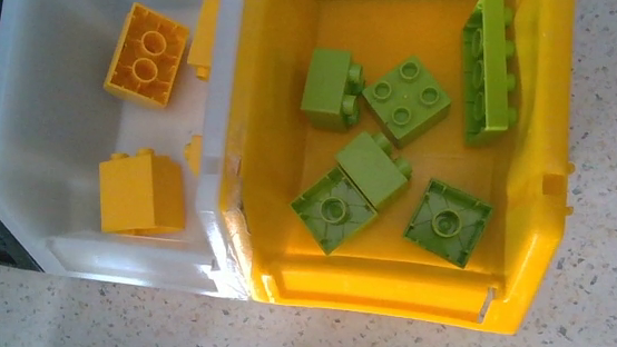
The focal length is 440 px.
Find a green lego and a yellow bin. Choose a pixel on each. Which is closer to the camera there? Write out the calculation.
Green lego: at (449, 221), depth ~ 20.1 cm
Yellow bin: at (384, 5), depth ~ 23.7 cm
Depths: 20.1 < 23.7
Closer to the camera: green lego
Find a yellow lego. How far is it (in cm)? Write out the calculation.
Pixel: (152, 42)
Opposite edges: (133, 100), (162, 15)
Apparent span = sqrt((162 - 133)**2 + (100 - 15)**2) = 90 px
Physical span ~ 5.0 cm
Distance = focal length * physical span / apparent span = 440 * 5.0 / 90 = 24.4 cm
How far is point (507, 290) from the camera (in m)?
0.167
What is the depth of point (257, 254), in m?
0.185
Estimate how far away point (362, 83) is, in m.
0.215
